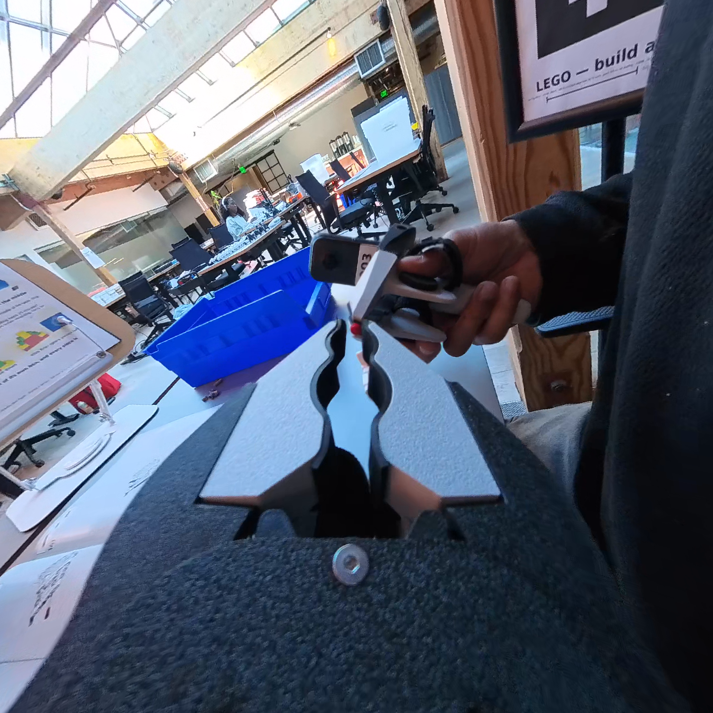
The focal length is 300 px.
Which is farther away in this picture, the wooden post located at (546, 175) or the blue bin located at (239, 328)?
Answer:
wooden post
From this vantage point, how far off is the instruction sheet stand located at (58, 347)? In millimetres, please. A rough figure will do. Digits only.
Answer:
452
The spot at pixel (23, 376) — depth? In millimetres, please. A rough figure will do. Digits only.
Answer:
415
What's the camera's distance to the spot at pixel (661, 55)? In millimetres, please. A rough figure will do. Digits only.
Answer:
140
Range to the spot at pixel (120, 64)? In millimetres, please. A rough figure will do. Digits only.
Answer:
4321
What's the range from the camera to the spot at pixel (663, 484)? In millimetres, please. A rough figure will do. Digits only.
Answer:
143
